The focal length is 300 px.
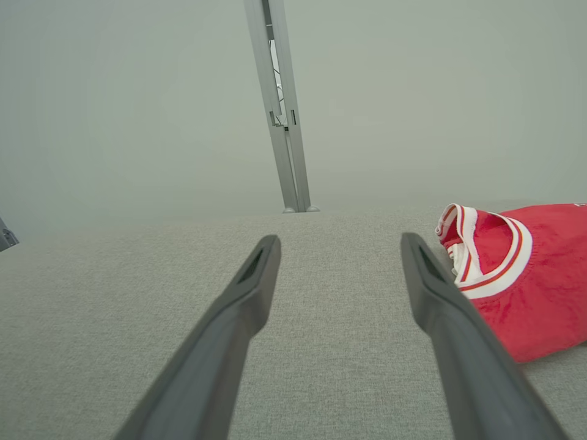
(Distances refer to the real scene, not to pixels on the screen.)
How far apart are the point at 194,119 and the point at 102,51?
25.3cm

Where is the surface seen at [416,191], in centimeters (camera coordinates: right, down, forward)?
(32.6, -7.5, 76.5)

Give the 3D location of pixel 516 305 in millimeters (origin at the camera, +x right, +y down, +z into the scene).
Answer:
(183, 71, 225)

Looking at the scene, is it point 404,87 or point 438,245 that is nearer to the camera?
point 438,245

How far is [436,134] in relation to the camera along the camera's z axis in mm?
687

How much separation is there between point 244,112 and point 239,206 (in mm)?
266

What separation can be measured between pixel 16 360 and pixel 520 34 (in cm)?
95.1

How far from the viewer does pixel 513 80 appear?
60.0 centimetres

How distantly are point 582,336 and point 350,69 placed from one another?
0.632 meters

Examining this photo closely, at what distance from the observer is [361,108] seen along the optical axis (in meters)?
0.695

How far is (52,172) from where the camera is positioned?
0.947 meters

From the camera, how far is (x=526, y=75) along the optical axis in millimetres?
590

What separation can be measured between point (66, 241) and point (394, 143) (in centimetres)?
70.7

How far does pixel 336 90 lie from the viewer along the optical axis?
0.687 metres

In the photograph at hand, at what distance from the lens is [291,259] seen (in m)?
0.396

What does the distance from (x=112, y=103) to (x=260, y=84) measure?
1.287 feet

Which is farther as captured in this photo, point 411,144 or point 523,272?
point 411,144

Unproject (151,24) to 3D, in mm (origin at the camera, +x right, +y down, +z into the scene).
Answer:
(-315, -437, 699)

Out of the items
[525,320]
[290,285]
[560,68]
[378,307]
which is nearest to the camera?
[525,320]

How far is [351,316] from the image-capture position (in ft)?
0.975

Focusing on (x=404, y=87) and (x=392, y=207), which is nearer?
(x=392, y=207)

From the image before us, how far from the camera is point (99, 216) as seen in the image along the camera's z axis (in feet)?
3.266

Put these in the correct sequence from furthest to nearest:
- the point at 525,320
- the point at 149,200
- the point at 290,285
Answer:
the point at 149,200
the point at 290,285
the point at 525,320
